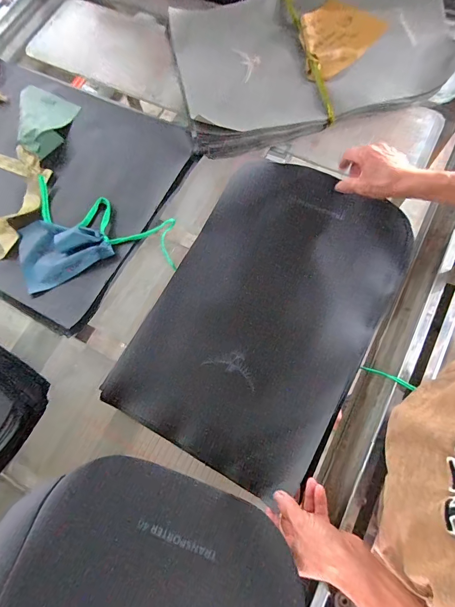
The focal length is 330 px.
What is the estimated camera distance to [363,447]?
46.6 cm

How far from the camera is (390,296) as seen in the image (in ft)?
1.73

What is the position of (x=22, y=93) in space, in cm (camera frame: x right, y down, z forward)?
(-41.4, -42.3, 67.1)

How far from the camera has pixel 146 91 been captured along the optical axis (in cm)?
68.4

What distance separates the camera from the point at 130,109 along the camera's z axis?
0.67m

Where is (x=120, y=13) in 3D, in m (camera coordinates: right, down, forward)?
(-0.251, -0.681, 0.782)

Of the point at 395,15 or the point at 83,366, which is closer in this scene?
the point at 83,366

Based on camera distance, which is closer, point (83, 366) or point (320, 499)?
point (320, 499)

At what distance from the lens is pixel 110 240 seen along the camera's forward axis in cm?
57.0

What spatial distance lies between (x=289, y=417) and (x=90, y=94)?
73.6cm

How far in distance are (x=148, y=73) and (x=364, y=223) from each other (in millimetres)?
537

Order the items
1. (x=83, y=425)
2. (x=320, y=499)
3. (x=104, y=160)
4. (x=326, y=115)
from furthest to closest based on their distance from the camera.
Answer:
(x=104, y=160)
(x=326, y=115)
(x=83, y=425)
(x=320, y=499)

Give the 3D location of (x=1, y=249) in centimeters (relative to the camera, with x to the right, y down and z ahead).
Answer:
(-39.7, -9.4, 58.3)

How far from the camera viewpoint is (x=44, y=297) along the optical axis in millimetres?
544

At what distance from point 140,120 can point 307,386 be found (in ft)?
1.94

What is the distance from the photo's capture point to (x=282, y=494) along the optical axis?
421 millimetres

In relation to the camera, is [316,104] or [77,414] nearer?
[77,414]

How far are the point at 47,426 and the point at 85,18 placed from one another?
90.3cm

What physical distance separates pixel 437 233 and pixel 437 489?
41.5cm

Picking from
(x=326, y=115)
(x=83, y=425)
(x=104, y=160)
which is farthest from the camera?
(x=104, y=160)

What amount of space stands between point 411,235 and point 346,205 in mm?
113

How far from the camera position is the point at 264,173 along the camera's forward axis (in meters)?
0.59

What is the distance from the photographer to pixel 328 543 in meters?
0.35
